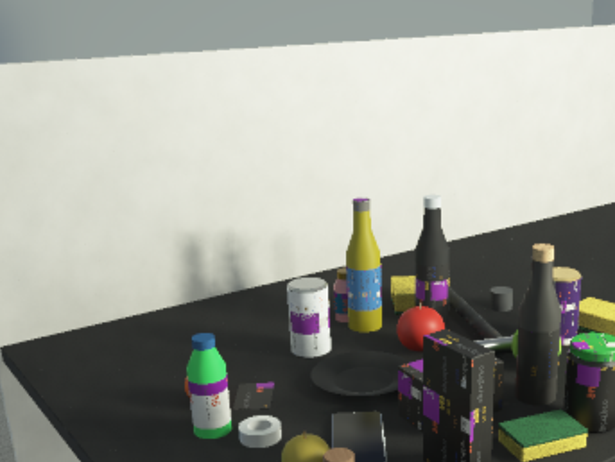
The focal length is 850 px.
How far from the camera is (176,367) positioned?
139.2 cm

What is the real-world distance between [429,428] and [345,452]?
0.118 m

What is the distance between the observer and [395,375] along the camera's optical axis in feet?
4.277

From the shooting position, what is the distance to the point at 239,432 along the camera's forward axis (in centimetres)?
114.3

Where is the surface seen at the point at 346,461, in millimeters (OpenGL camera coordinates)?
(45, -269, -977)

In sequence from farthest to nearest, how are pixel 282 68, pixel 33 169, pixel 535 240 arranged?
pixel 535 240, pixel 282 68, pixel 33 169

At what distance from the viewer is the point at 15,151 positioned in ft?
4.824

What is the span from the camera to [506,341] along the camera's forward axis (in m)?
1.363

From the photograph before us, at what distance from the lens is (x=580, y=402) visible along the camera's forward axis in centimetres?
109.7

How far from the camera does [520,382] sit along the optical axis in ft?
3.934

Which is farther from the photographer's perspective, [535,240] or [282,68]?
[535,240]

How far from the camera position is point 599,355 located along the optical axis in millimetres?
1071

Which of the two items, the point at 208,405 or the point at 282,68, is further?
the point at 282,68

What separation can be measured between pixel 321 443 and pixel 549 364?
1.199ft

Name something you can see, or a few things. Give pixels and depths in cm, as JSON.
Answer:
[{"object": "box", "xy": [458, 407], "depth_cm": 98.2}, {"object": "sponge", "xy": [542, 436], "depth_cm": 105.5}, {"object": "bottle", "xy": [363, 273], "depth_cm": 146.4}]

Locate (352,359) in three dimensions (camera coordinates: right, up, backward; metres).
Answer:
(0.071, -0.205, -1.358)

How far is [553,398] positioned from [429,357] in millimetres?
293

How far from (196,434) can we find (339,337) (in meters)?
0.383
